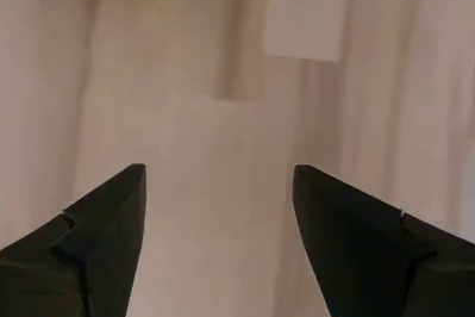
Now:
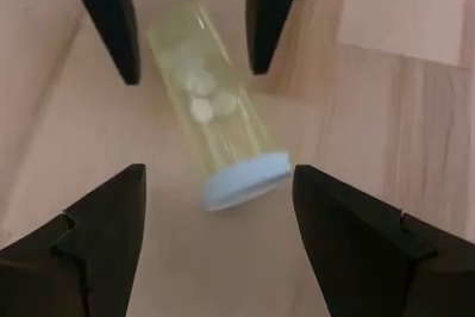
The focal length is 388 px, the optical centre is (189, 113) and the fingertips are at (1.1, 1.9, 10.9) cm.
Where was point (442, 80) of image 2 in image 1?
[330, 76]
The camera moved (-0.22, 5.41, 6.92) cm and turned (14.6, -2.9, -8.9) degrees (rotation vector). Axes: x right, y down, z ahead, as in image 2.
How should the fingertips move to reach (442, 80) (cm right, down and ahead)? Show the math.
Same point in image 1: (330, 76)
Lens distortion: small
With the camera's turn undone = (330, 76) rotated by (-14.6, 2.9, 8.9) degrees = (351, 200)
Shift in y = 200 - 80 = 120 px
Pixels from centre = 200 - 113 = 87 px
Depth = (focal length * move down - pixels from centre * move ahead) / shift = (388 * 5.41 - 87 * 6.92) / 120 = (2099.08 - 602.04) / 120 = 1497.04 / 120 = 12.5 cm
Right of the camera ≈ 8.3 cm
Down from the camera ≈ -1.1 cm
From the fingertips = (right, down, depth) - fingertips = (8.3, -1.1, 12.5) - (1.1, 1.9, 10.9) = (7.2, -3.0, 1.6) cm
Between the fingers? no
